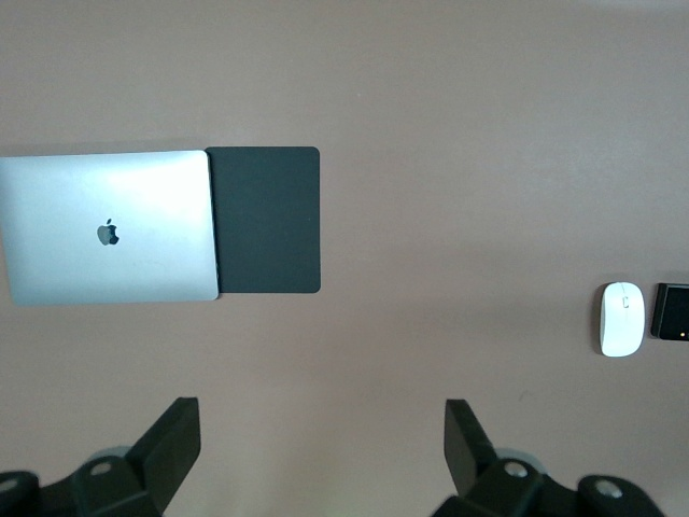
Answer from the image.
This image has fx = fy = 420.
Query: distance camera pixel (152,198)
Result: 57.5 cm.
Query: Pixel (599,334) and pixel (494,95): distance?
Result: 38.5 cm.
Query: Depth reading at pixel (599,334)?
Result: 62.3 cm.
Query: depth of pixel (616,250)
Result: 60.5 cm.
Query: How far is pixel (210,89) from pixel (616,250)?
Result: 62.0 cm.
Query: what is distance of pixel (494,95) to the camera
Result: 57.0 cm.
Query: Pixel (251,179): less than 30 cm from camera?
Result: No.
